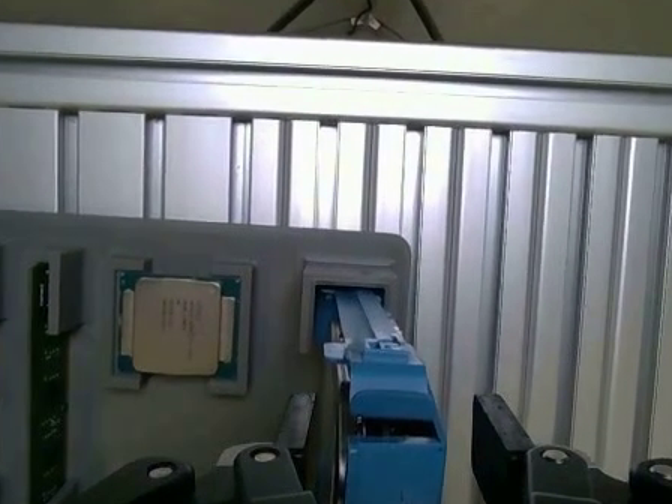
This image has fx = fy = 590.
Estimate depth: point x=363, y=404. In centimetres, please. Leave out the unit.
11.2
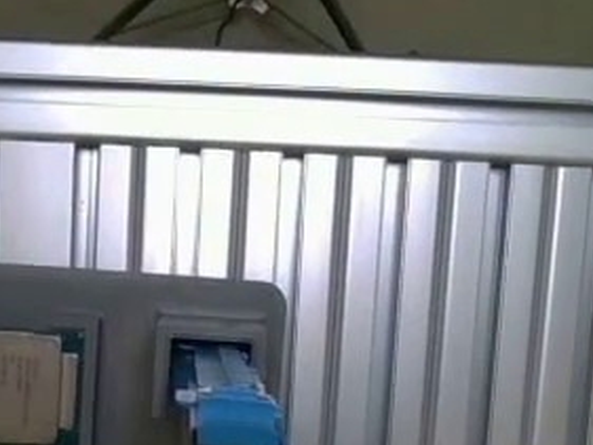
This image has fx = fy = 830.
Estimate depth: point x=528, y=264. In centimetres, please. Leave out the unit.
33.7
